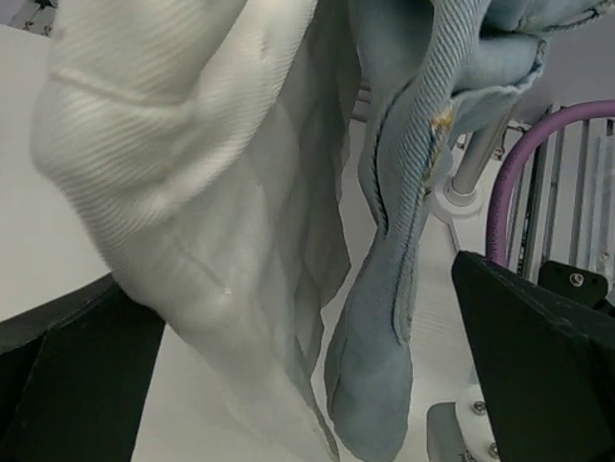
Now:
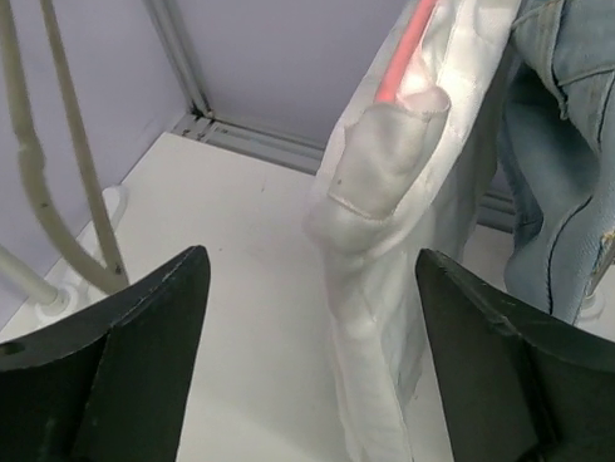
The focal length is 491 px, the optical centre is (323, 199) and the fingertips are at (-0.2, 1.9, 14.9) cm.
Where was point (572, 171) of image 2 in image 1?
[411, 37]
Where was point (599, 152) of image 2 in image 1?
out of view
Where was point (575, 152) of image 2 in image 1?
[421, 15]
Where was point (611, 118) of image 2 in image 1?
out of view
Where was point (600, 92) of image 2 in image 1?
out of view
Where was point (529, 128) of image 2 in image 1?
out of view
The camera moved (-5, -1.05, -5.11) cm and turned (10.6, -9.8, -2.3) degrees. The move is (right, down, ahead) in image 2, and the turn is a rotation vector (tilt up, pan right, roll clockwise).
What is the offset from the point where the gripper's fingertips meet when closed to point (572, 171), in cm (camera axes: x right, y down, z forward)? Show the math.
Same point in image 1: (411, 37)
Lens distortion: small
Without the rotation = (411, 37) rotated by (-10.6, 9.8, 2.3) degrees = (500, 133)
Shift in x = 500 - 572 = -72 px
Pixels from centre = 500 - 323 = 177 px
Depth = (focal length × move right - pixels from centre × move ahead) / shift = (491 × (-5) - 177 × (-5.11)) / (-72) = (-2455 - (-904.47)) / (-72) = -1550.53 / (-72) = 21.5 cm
Right of the camera = (x - centre x) × depth / focal length = (572 - 323) × 21.5 / 491 = 10.9 cm
Down from the camera = (y - centre y) × depth / focal length = (171 - 199) × 21.5 / 491 = -1.2 cm
From the fingertips = (right, down, depth) - fingertips = (10.9, -1.2, 21.5) - (-0.2, 1.9, 14.9) = (11.1, -3.1, 6.6) cm
Between the fingers? no
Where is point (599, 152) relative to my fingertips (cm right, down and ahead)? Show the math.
Same point in image 1: out of view, so can't triangulate
Depth ≈ 18.7 cm
Right of the camera = (x - centre x) × depth / focal length = (599 - 323) × 18.7 / 491 = 10.5 cm
Down from the camera = (y - centre y) × depth / focal length = (152 - 199) × 18.7 / 491 = -1.8 cm
From the fingertips = (right, down, depth) - fingertips = (10.5, -1.8, 18.7) - (-0.2, 1.9, 14.9) = (10.7, -3.7, 3.8) cm
Between the fingers? no
